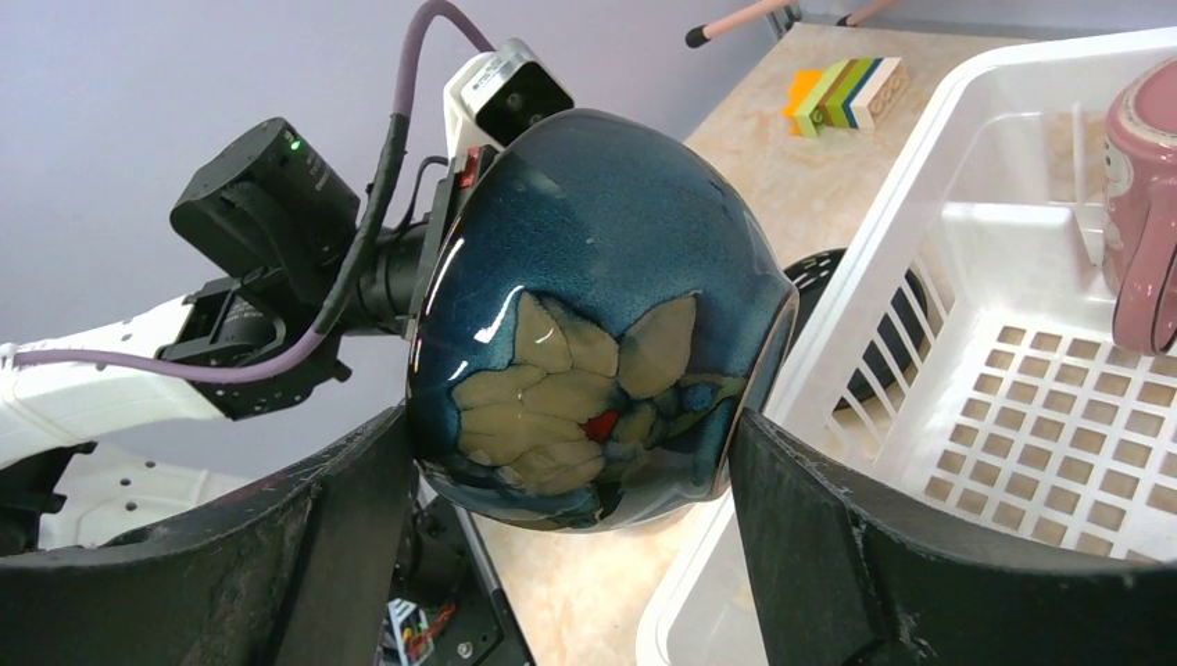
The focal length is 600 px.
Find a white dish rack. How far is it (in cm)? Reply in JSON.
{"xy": [1000, 403], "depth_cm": 38.5}
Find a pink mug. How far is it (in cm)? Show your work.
Pixel: (1145, 222)
Edge pixels: (1139, 78), (1139, 353)
Size in the image = 353 − 78 = 275 px
Real size ≈ 13.6 cm
Depth = focal length × real size ÷ size in the image = 600 × 13.6 ÷ 275 = 29.7 cm
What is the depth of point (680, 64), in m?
0.801
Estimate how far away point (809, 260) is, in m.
0.521
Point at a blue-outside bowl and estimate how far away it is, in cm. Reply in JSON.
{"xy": [597, 318], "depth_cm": 12.3}
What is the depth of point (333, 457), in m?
0.107
